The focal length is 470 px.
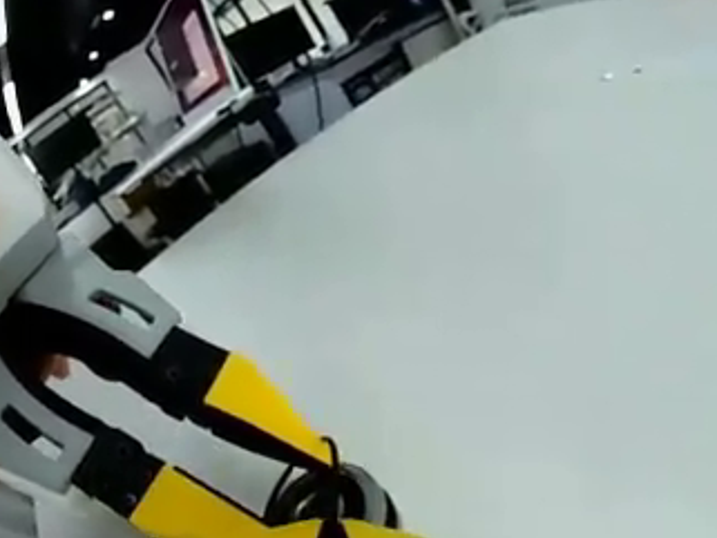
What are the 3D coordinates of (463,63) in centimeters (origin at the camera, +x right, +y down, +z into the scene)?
(17.1, -32.9, 69.5)

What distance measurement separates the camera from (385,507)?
12.8cm

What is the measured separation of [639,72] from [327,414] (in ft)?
1.335

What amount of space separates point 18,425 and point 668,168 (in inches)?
12.70

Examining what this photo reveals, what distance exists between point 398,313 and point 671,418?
0.142 meters

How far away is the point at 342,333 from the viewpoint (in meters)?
0.243

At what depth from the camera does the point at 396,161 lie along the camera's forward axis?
0.430 m

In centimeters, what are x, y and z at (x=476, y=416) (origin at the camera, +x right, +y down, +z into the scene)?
(4.3, 5.3, 16.2)

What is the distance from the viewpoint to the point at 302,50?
2.343 meters

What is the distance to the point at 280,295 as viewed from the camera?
0.313 metres

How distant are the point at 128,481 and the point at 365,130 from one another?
0.542 metres

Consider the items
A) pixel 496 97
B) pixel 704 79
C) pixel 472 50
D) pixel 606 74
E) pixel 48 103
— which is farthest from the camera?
pixel 48 103

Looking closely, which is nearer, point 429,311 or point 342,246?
point 429,311

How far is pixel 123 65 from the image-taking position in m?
3.969

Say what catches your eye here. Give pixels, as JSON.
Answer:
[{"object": "black rubber ring", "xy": [345, 490]}]

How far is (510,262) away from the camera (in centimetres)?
22.7

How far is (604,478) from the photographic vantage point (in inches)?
4.64

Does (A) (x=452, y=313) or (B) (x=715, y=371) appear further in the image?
(A) (x=452, y=313)
